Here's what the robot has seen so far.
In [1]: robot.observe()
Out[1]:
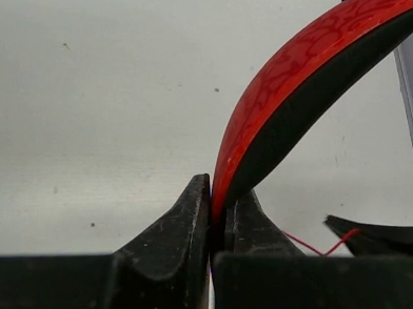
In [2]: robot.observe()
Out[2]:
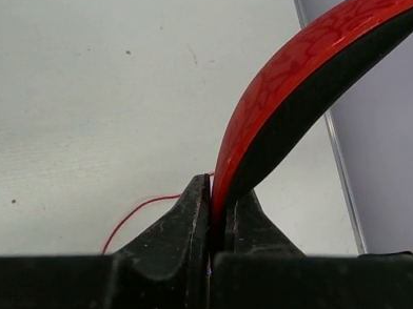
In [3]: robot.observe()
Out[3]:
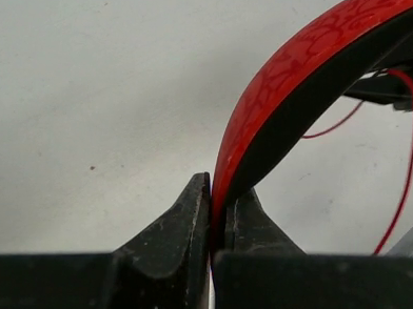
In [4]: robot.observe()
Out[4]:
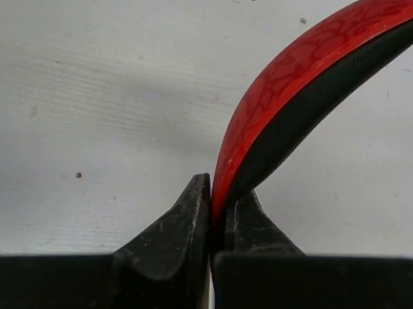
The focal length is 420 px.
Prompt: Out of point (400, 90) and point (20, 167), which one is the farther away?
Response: Point (400, 90)

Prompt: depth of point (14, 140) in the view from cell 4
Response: About 31.2 cm

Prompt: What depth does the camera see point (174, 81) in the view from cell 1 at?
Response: About 56.9 cm

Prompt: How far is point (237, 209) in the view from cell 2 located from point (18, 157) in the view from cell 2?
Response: About 44.2 cm

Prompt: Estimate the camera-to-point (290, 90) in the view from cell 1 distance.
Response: About 9.9 cm

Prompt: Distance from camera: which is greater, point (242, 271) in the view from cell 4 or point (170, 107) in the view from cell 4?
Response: Point (170, 107) in the view from cell 4

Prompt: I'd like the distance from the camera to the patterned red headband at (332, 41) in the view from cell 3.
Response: About 9.4 cm

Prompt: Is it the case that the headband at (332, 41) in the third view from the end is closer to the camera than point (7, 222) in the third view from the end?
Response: Yes

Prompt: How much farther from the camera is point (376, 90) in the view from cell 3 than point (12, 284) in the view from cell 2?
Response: 27.2 cm

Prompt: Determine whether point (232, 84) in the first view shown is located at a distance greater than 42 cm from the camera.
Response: Yes

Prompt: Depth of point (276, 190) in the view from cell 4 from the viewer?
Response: About 39.1 cm

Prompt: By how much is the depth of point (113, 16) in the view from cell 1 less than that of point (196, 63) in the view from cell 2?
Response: 10.0 cm

